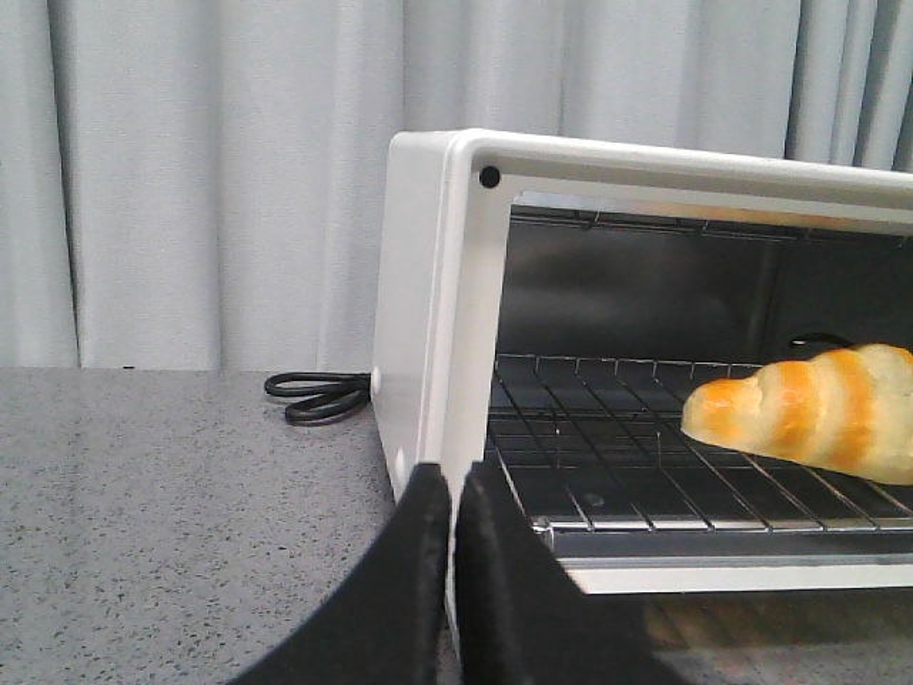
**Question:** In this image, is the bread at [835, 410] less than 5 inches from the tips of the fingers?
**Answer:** nope

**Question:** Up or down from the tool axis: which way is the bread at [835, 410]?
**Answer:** down

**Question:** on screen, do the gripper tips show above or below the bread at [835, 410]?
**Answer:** below

